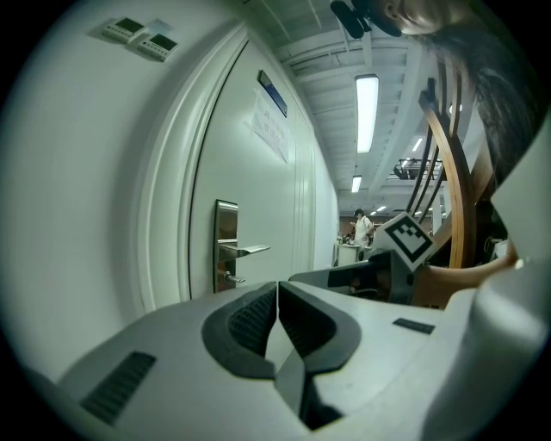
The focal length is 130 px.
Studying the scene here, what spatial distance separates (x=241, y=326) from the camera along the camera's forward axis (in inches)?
2.48

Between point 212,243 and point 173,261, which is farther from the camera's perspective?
point 212,243

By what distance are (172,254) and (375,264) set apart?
0.32m

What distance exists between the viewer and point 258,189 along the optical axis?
44.8cm

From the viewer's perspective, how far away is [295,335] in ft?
0.26

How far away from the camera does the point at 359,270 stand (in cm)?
12.1

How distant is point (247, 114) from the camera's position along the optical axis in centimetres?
37.8

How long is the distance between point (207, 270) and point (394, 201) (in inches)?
195.88

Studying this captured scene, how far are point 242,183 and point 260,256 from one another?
257 millimetres

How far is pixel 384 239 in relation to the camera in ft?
0.39

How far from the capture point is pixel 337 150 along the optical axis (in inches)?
81.88

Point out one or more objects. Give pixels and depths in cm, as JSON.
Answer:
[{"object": "lock plate", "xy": [226, 245], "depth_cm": 31.7}, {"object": "key", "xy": [230, 278], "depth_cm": 32.2}]

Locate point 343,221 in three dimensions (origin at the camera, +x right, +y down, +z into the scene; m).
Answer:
(2.157, 0.058, 3.832)

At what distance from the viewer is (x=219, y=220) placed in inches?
11.81

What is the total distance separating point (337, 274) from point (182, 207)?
28.7 centimetres

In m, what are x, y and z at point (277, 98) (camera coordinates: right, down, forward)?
(0.011, -0.651, 0.546)

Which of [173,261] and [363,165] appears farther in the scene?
[363,165]

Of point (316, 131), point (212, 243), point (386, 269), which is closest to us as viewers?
point (386, 269)
